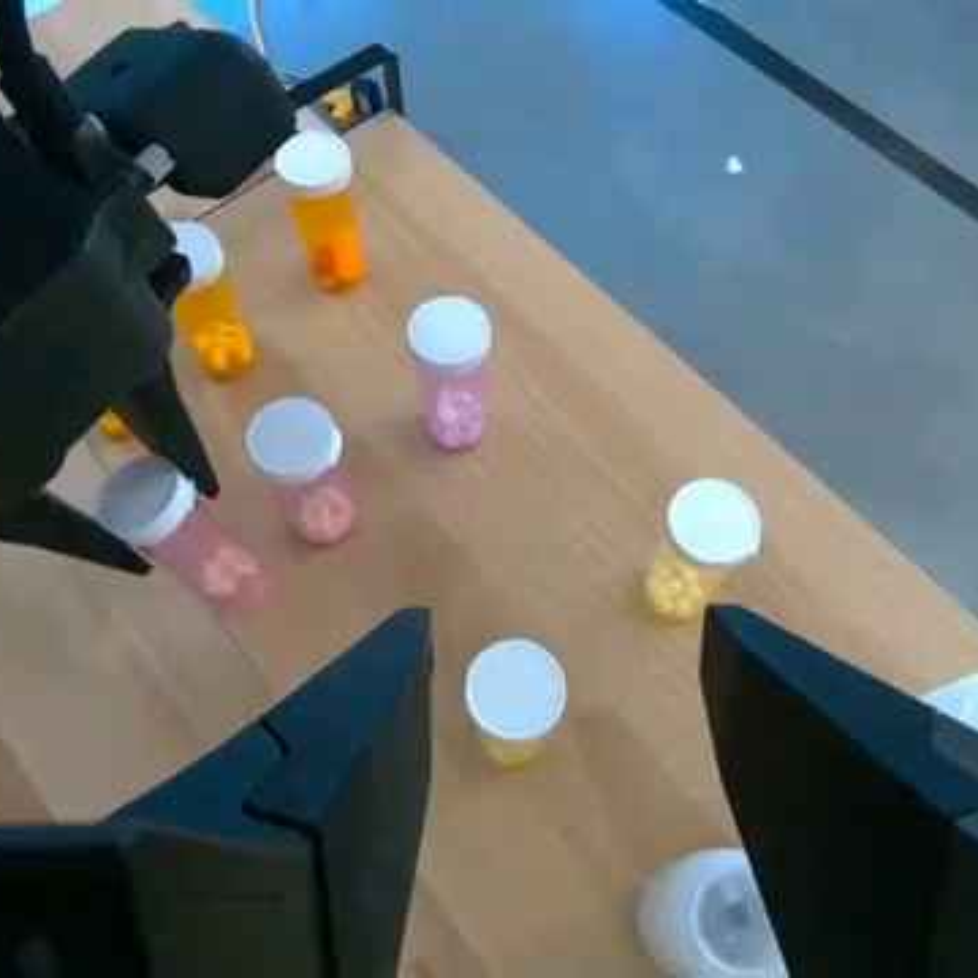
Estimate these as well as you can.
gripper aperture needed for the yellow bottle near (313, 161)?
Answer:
approx. 0.024 m
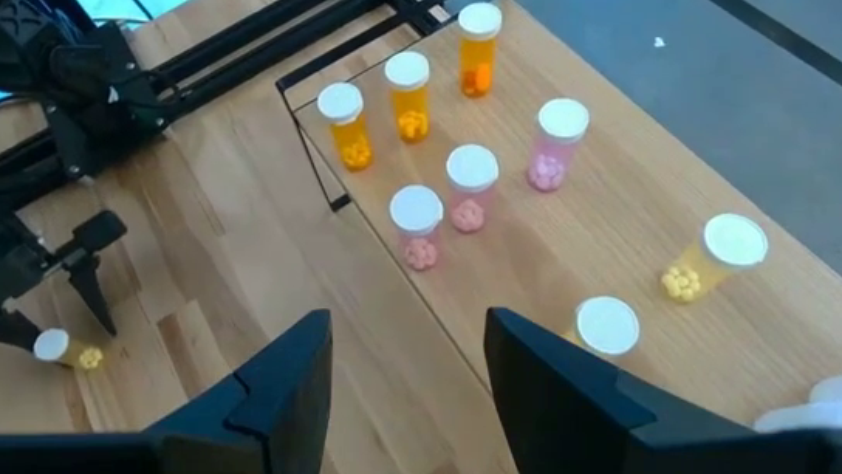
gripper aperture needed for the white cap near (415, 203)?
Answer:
approx. 0.027 m
